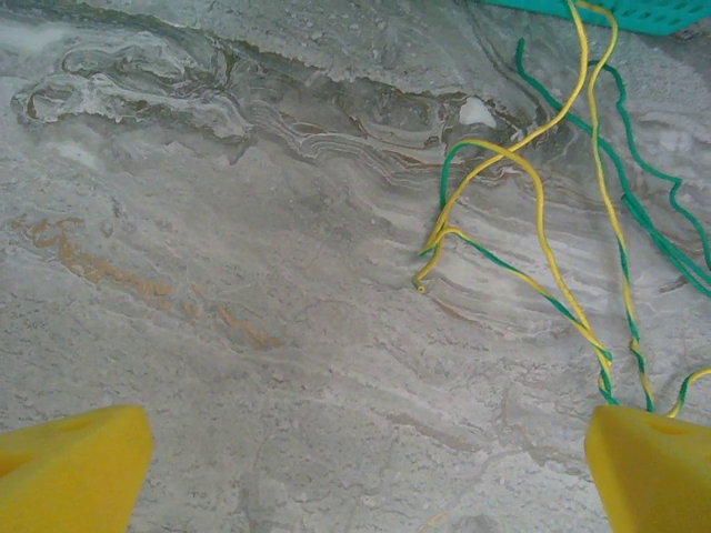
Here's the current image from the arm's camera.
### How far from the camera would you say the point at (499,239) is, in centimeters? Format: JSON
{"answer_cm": 22.8}

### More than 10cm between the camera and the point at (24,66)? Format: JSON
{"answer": true}

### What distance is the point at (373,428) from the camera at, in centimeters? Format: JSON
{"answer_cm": 19.6}

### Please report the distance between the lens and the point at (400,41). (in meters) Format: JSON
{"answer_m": 0.242}

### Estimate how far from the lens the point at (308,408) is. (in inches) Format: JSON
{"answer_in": 7.6}

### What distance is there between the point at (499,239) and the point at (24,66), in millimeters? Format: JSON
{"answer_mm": 242}

